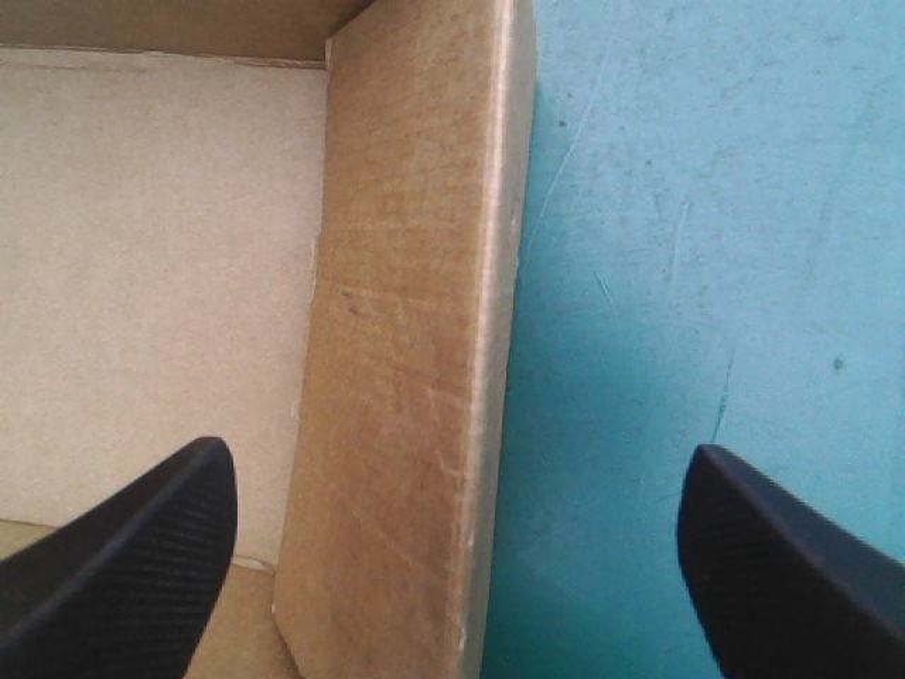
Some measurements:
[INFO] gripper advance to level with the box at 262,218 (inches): 5.7
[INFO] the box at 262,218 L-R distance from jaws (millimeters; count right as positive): -70
